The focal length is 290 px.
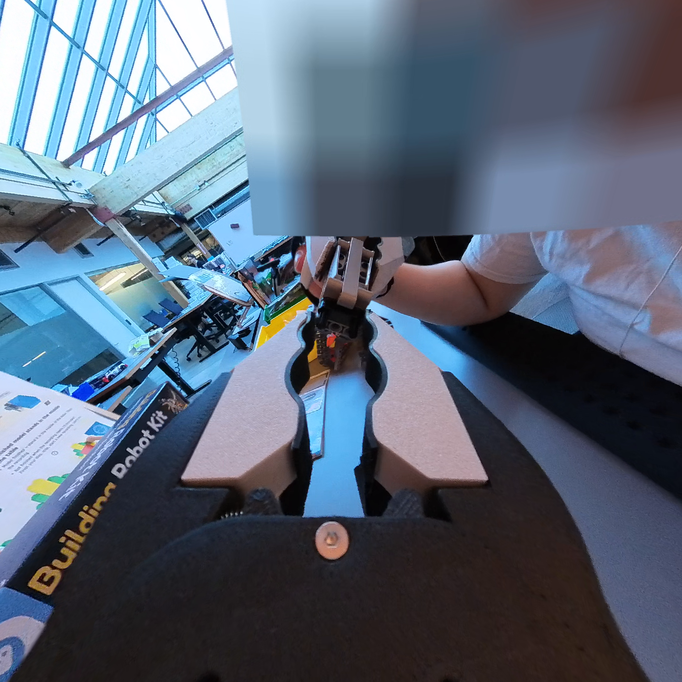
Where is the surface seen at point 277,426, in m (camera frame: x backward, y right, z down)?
(-0.076, -0.017, 0.023)

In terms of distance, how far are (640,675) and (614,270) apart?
0.323 meters

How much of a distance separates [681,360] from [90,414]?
0.711 meters

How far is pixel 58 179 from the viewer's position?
4.768m

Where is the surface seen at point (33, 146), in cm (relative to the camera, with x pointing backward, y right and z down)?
(-480.0, -515.8, -325.7)

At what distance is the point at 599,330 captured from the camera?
31.9 centimetres

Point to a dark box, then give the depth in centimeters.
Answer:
(96, 491), 26.5 centimeters

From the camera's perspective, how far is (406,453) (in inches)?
2.70

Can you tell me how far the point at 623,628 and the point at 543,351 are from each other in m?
0.259

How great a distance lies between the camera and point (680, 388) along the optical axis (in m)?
0.255

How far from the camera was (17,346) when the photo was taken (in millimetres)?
4105

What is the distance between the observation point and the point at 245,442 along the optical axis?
72 millimetres

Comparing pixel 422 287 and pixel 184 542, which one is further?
pixel 422 287

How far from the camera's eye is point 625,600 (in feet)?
0.638

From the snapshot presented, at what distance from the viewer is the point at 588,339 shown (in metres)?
0.345

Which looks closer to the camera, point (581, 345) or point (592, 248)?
point (592, 248)

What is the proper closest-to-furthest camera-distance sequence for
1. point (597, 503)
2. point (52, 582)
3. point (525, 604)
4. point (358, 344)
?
1. point (525, 604)
2. point (52, 582)
3. point (597, 503)
4. point (358, 344)

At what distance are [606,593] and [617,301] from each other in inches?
9.37
